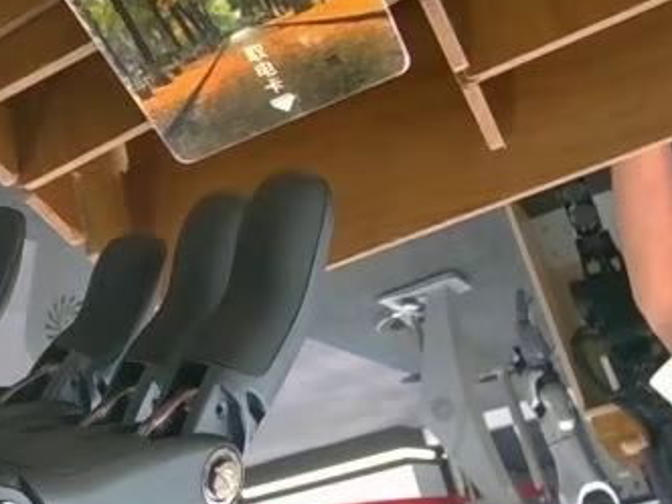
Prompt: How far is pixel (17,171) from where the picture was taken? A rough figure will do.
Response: Approximately 20 centimeters.

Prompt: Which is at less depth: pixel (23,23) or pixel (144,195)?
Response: pixel (23,23)

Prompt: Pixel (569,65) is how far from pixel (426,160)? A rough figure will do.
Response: approx 4 centimeters

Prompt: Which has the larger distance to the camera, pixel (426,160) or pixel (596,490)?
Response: The farther one is pixel (596,490).

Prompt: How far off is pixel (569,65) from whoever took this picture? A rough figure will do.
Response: Looks like 22 centimeters.

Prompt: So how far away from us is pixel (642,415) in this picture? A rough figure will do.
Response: Estimated at 222 centimeters.

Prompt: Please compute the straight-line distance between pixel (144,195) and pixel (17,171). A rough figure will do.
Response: About 5 centimeters apart.

